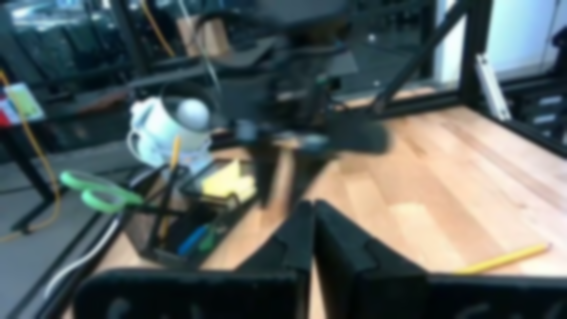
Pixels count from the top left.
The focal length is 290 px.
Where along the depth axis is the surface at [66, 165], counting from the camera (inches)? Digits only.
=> 120.7
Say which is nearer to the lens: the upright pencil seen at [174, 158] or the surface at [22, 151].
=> upright pencil seen at [174, 158]
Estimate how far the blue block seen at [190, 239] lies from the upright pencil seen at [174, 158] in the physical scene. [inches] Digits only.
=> 4.8
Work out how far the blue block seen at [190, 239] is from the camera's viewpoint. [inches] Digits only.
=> 16.0
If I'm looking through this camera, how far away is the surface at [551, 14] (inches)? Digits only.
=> 86.4
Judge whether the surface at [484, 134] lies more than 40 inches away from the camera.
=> no
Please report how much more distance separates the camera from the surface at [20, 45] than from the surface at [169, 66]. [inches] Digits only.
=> 70.3
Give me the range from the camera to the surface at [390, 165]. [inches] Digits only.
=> 19.8
